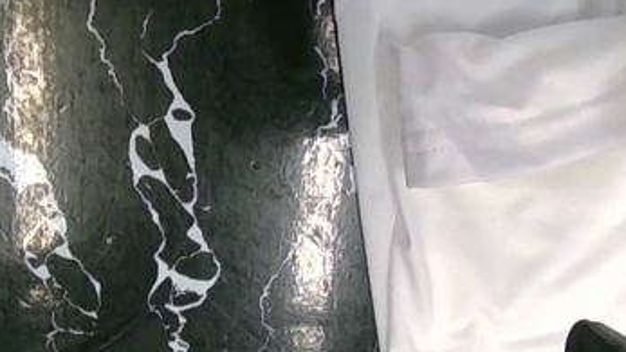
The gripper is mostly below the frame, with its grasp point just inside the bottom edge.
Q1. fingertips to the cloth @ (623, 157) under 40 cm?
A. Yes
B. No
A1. A.

